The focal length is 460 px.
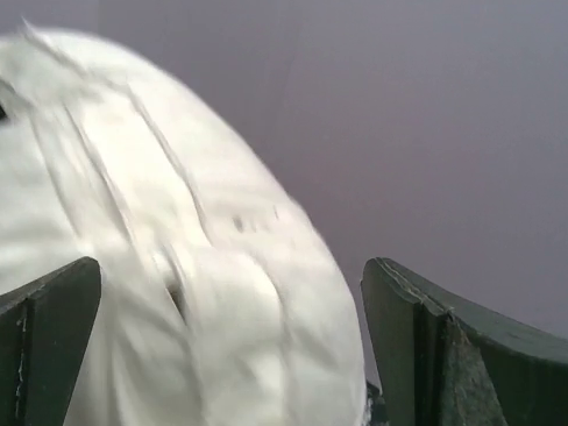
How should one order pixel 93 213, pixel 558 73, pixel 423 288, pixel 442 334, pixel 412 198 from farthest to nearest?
pixel 412 198, pixel 558 73, pixel 93 213, pixel 423 288, pixel 442 334

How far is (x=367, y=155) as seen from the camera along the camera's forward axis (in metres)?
0.66

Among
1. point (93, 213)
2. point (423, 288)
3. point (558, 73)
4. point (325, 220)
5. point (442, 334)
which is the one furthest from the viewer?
point (325, 220)

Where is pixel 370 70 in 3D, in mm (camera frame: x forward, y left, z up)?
(614, -114, 189)

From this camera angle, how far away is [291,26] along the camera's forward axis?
2.132 feet

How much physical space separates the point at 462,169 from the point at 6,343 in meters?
0.59

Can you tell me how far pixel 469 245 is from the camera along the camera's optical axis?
0.63 metres

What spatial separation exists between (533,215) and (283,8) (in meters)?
0.43

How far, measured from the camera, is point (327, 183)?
2.347ft

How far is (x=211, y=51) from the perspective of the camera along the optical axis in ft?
2.42

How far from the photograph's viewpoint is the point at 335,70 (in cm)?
64.0

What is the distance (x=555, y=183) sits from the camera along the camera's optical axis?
543 mm

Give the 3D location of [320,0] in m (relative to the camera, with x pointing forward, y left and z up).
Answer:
(0.613, -0.048, 0.284)

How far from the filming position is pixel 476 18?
52.5cm

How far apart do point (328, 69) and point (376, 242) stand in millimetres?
266

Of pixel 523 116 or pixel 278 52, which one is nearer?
pixel 523 116

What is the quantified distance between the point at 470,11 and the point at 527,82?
102mm

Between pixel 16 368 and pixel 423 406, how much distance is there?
87mm

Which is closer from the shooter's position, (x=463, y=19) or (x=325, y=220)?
(x=463, y=19)

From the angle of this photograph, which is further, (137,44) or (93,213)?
(137,44)

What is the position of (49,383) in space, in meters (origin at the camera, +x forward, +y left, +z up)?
(0.110, 0.059, -0.043)

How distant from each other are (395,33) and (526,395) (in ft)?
1.90

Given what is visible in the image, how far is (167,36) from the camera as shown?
2.544 ft
